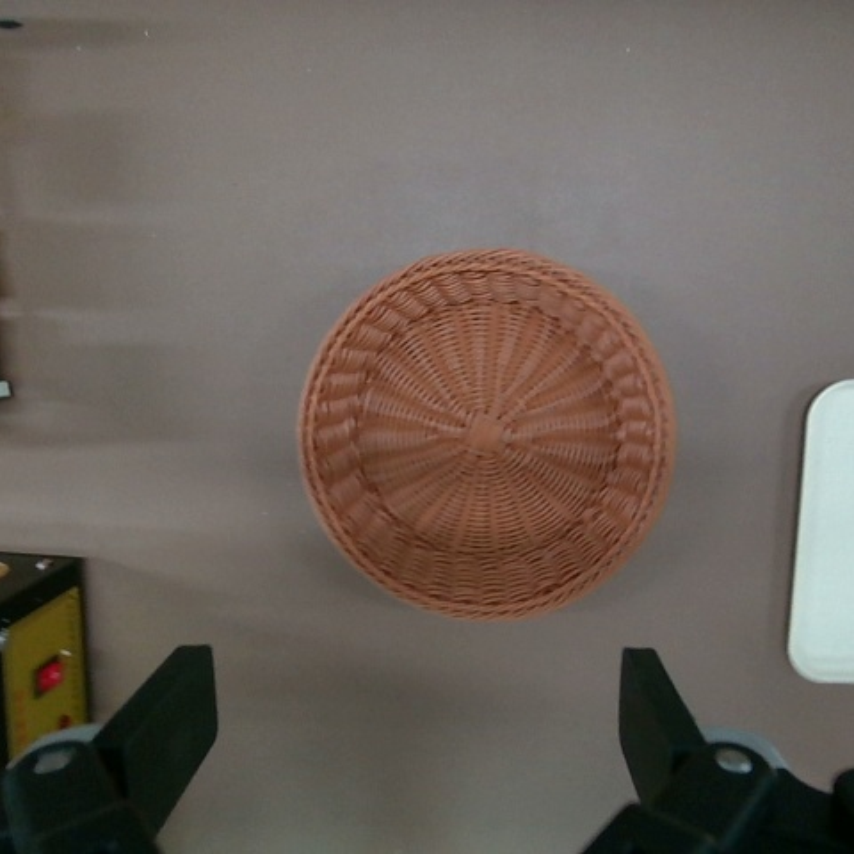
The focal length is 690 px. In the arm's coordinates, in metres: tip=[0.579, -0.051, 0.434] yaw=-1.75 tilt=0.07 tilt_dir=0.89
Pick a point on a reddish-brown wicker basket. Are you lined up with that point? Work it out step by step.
Reddish-brown wicker basket: at (488, 418)
Spot straight below the gripper: (486, 431)
Offset right in the picture ≈ 0.001 m
Offset up in the picture ≈ 0.009 m
Picture right, in the arm's axes = (cos(yaw), sin(yaw)) = (cos(-1.75), sin(-1.75)) = (-0.178, -0.984)
Picture up, in the arm's axes = (-sin(yaw), cos(yaw)) = (0.984, -0.178)
Move = offset right × picture right + offset up × picture up = 0.001 × (-0.178, -0.984) + 0.009 × (0.984, -0.178) = (0.009, -0.003) m
New position = tip + move = (0.579, -0.051) + (0.009, -0.003) = (0.588, -0.054) m
Distance to move = √(0.009² + (-0.003)²) = 0.009 m
Lined up (within 0.02 m)? 0.009 < 0.02, so yes
